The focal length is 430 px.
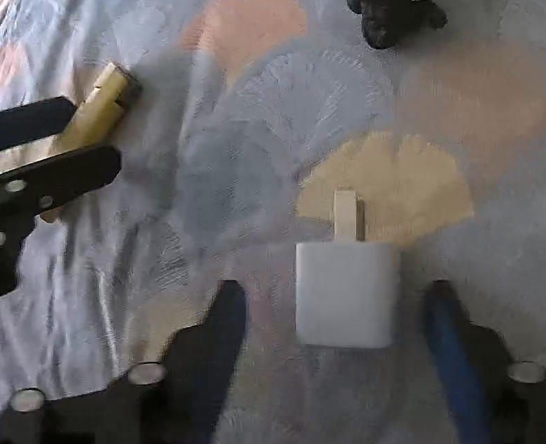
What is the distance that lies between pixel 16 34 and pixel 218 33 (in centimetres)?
17.6

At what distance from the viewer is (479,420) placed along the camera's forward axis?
6.7cm

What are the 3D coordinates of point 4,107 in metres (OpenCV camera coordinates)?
(-0.172, -0.066, 0.222)

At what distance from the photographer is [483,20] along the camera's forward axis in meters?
0.122

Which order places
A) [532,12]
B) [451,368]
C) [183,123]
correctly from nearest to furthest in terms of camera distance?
1. [451,368]
2. [532,12]
3. [183,123]

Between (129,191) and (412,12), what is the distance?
0.418 ft

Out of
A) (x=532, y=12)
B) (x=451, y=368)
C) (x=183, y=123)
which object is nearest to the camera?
(x=451, y=368)

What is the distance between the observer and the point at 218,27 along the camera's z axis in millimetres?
164

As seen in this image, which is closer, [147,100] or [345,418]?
[345,418]

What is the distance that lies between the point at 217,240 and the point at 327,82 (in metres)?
0.068

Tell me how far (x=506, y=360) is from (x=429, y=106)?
8.4cm

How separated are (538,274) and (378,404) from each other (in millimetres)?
64

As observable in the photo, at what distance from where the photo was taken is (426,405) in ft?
0.385

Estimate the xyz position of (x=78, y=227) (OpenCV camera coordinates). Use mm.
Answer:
(-89, 4, 180)

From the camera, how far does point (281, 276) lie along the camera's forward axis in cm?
14.0

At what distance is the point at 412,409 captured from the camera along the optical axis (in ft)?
0.390

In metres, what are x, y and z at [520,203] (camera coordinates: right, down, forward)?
(0.074, -0.005, 0.113)

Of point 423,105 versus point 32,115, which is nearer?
point 423,105

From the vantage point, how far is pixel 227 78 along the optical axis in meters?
0.158

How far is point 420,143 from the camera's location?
0.127 meters

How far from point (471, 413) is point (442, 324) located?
0.089 feet

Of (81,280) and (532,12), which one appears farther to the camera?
(81,280)

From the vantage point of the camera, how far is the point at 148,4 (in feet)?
0.601
